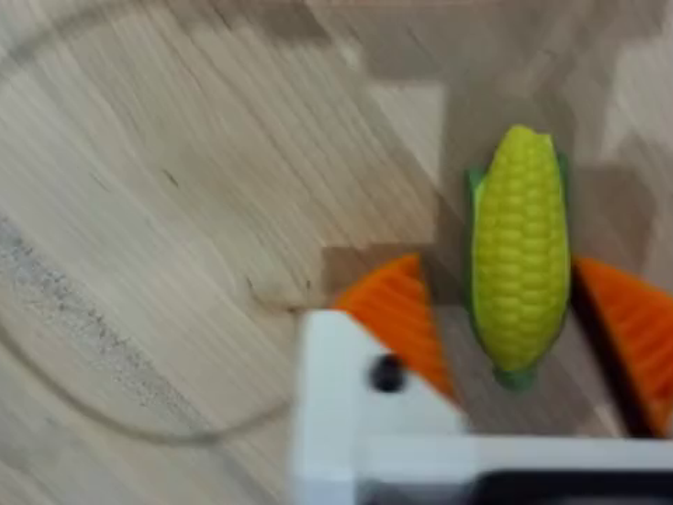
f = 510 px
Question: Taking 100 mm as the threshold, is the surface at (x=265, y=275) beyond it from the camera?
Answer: yes

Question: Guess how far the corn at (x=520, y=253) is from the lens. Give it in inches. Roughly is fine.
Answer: about 6 in

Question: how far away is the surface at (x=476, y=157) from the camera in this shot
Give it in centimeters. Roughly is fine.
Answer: about 19 cm

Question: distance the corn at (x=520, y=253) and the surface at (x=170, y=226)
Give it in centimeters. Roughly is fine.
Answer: about 13 cm

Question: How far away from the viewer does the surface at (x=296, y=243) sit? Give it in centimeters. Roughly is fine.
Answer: about 20 cm

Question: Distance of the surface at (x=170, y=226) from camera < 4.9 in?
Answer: no

